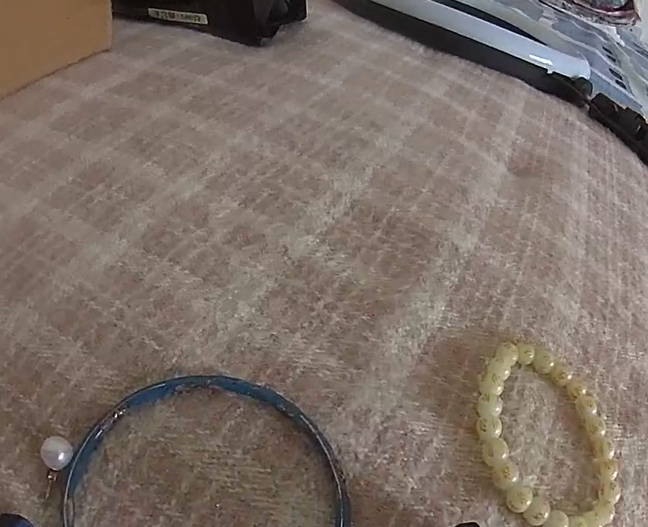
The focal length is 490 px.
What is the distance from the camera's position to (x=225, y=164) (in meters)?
0.190

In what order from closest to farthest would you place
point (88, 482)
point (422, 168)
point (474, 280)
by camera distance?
point (88, 482), point (474, 280), point (422, 168)

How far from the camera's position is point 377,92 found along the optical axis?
0.261 m

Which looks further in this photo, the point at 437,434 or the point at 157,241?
the point at 157,241

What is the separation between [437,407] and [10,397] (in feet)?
0.397

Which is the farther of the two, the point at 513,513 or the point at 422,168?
the point at 422,168

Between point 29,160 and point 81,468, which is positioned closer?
point 81,468

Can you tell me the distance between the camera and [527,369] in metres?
0.150

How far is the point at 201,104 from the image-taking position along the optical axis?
222 mm

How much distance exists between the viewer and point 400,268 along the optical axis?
0.551 ft

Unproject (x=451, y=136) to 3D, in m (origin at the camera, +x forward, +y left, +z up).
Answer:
(0.244, -0.067, 0.068)

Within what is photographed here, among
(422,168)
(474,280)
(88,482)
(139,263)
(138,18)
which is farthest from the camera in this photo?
(138,18)

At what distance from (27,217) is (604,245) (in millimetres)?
254

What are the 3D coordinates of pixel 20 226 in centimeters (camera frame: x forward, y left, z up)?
(15.1, 10.7, 1.8)

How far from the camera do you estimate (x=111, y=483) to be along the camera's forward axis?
0.100 meters

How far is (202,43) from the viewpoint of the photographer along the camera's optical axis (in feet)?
0.916

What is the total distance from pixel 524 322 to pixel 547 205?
0.086 m

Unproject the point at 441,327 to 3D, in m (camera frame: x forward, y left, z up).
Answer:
(0.154, -0.038, -0.019)

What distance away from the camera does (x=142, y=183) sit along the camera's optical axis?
175 millimetres

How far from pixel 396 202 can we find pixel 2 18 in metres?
0.207

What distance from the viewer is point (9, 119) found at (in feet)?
0.657

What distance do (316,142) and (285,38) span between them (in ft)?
0.433

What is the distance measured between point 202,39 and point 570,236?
9.39 inches
